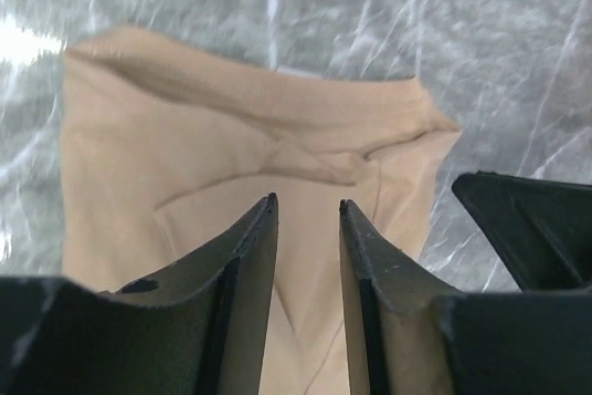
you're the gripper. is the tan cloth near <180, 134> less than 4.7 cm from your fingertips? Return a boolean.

false

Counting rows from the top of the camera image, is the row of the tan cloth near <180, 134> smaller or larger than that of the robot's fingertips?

smaller

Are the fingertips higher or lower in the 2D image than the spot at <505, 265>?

higher

